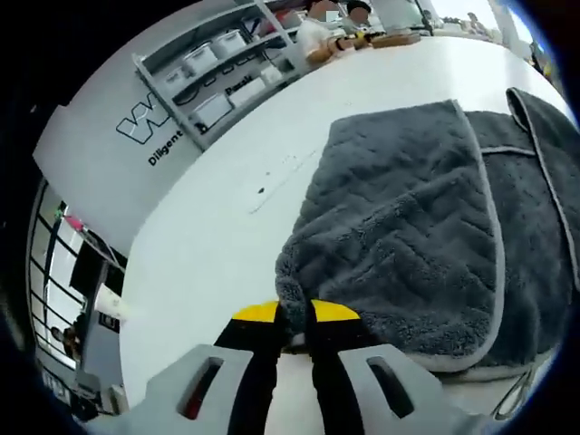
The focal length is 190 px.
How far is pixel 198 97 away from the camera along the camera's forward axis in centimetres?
180.7

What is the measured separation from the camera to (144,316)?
0.23 metres

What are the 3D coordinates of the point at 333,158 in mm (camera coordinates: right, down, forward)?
(38, -57, 175)

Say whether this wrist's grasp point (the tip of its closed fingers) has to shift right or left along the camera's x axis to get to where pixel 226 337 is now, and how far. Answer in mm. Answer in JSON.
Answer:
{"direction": "left", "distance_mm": 26}

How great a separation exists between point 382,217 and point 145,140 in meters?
2.52

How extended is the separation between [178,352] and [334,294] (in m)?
0.20

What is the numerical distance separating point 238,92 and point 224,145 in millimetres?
1703

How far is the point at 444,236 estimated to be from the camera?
91 millimetres

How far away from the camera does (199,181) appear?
459 millimetres

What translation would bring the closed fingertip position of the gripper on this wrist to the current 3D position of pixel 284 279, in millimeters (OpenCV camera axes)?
(-4, -11, -5)

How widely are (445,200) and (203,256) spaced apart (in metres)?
0.27

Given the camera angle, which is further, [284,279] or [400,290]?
[284,279]

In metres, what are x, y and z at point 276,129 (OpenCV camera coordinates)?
(-0.038, -0.196, 0.393)

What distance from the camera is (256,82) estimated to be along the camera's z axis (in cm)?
184.8

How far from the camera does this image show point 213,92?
1.90 metres

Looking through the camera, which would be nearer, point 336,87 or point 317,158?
point 317,158

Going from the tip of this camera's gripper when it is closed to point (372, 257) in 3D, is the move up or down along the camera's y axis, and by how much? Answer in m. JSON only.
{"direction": "up", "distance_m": 0.026}

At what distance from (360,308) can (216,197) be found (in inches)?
12.02

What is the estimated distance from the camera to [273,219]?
0.670 feet

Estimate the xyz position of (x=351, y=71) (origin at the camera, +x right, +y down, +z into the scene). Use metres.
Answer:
(0.194, -0.496, 0.491)

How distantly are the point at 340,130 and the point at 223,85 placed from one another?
2.53 meters

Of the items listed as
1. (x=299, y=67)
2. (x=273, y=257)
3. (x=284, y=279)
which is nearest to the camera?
(x=284, y=279)

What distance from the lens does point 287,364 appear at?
103 mm

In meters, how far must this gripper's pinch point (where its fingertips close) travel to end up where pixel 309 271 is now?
0.02

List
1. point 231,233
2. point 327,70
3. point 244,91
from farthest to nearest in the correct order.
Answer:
point 244,91
point 327,70
point 231,233

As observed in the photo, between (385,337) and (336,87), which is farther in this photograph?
(336,87)

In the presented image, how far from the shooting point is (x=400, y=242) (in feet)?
0.34
